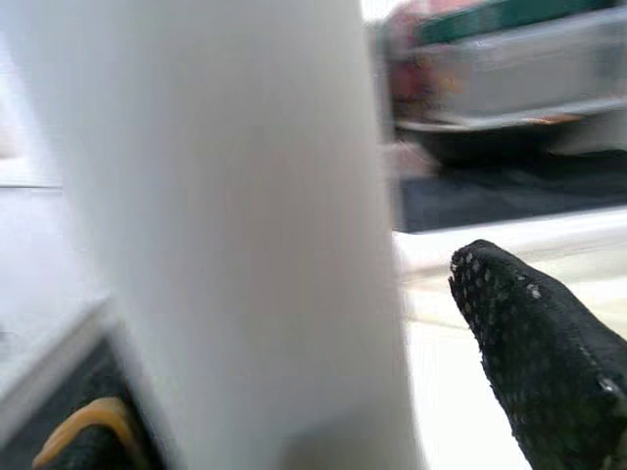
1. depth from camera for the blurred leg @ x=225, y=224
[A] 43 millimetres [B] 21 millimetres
A
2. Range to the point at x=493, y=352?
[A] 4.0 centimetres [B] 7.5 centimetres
B
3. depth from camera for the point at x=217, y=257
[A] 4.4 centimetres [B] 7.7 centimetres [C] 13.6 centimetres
A
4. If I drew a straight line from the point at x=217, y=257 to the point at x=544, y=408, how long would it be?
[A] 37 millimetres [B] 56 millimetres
B
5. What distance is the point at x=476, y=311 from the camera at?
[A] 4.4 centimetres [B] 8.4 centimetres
B
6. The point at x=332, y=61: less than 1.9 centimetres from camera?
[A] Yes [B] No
B
